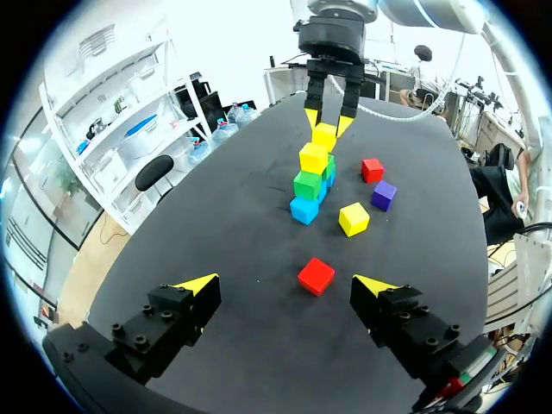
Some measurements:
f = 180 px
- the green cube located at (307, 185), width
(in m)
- approximately 0.036 metres
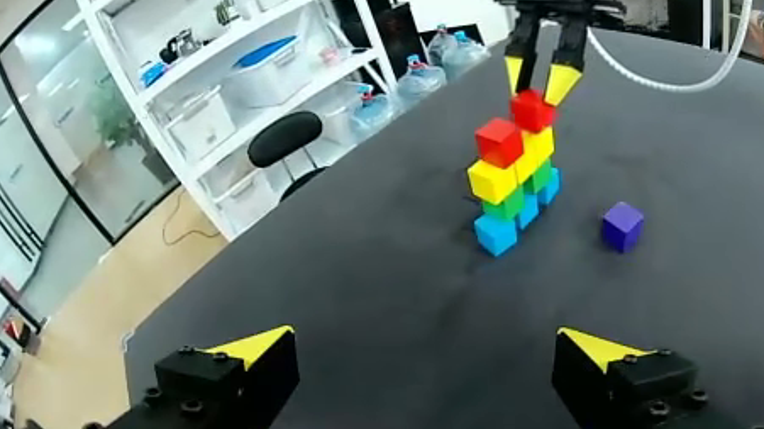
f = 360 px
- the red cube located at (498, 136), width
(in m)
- approximately 0.040 metres
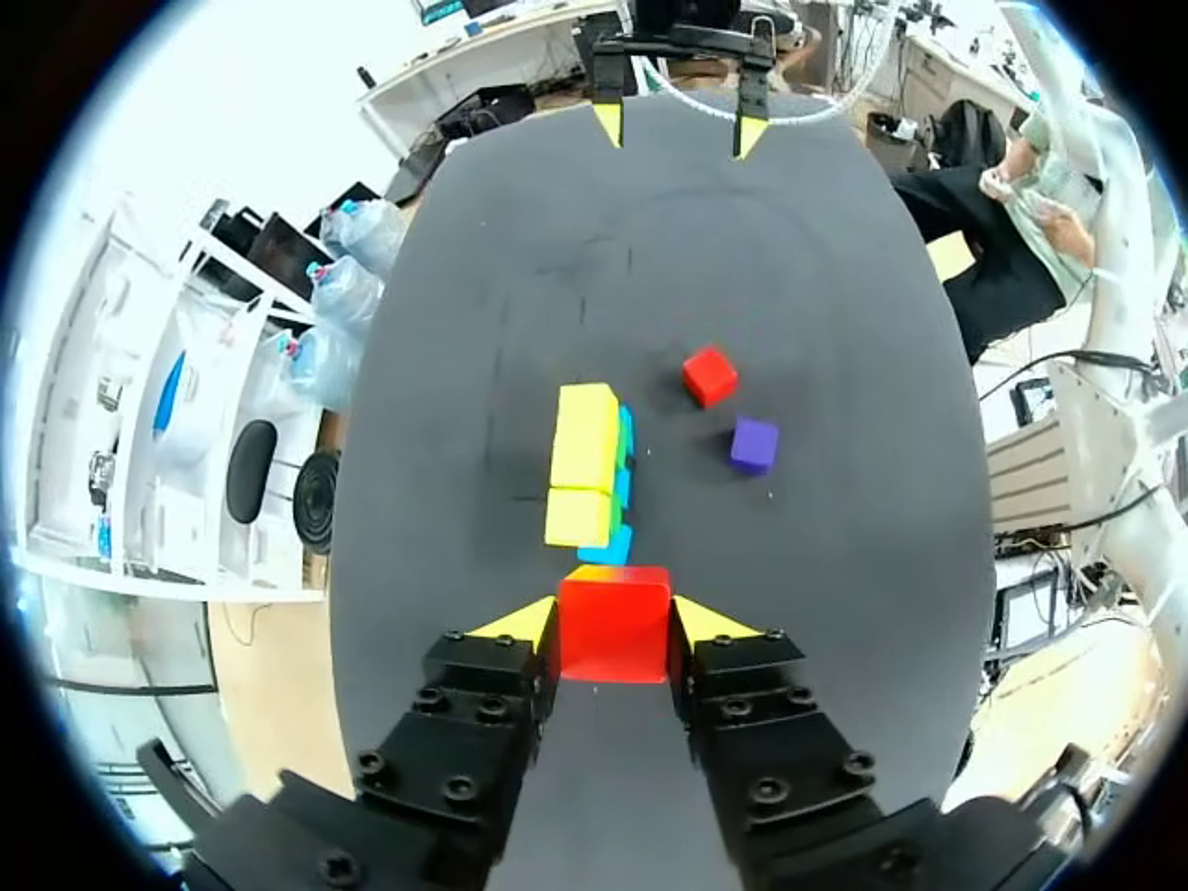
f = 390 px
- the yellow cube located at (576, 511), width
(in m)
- approximately 0.036 metres
